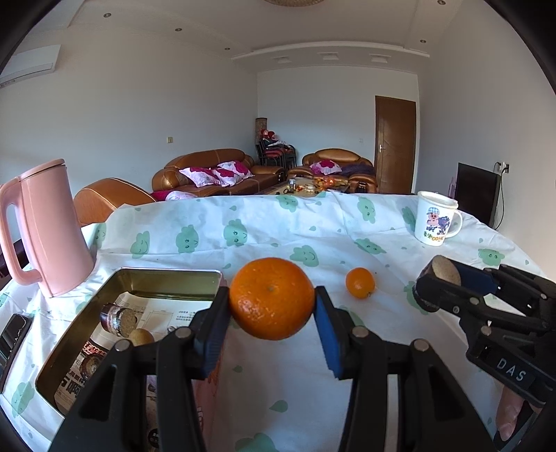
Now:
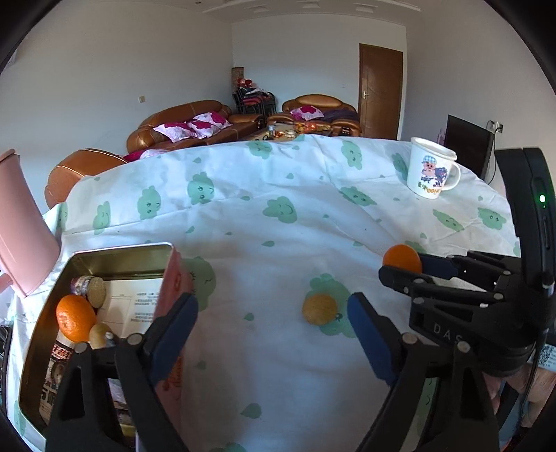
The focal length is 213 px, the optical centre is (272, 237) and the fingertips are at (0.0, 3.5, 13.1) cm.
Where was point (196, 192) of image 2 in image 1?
[231, 235]
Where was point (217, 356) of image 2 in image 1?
[251, 364]
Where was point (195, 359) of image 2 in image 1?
[232, 364]
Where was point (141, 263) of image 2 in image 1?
[185, 286]
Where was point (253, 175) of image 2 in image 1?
[281, 226]
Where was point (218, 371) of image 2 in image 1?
[252, 375]
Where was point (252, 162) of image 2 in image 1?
[280, 214]
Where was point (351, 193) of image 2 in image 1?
[364, 244]
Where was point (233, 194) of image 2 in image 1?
[264, 240]
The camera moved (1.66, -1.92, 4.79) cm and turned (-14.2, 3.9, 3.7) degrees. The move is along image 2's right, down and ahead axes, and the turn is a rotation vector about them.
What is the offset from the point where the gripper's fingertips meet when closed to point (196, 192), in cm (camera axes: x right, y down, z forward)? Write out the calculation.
In image 1: (231, 235)
Lens distortion: too large to triangulate
Depth ≈ 31.6 cm
Right of the camera ≈ -11.9 cm
Down from the camera ≈ -7.2 cm
From the fingertips = (right, down, depth) - fingertips = (-11.9, -7.2, 31.6) - (0.0, 3.5, 13.1) = (-11.9, -10.7, 18.5) cm
Between the fingers? no
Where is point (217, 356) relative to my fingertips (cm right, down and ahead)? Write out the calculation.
In image 1: (251, 364)
Lens distortion: noticeable, but triangulation still works here
Without the rotation = (251, 364) rotated by (14.2, -3.9, -3.7) degrees = (245, 303)
Disparity in y = 303 - 356 = -53 px
Pixels from centre = 303 - 237 = 66 px
Depth = (focal length · move down - pixels from centre · move ahead) / disparity = (213 · (-1.92) - 66 · 4.79) / (-53) = (-408.96 - 316.14) / (-53) = -725.1 / (-53) = 13.7 cm
Right of the camera ≈ -4.1 cm
Down from the camera ≈ 8.9 cm
From the fingertips = (right, down, depth) - fingertips = (-4.1, 8.9, 13.7) - (0.0, 3.5, 13.1) = (-4.1, 5.4, 0.6) cm
Between the fingers? no
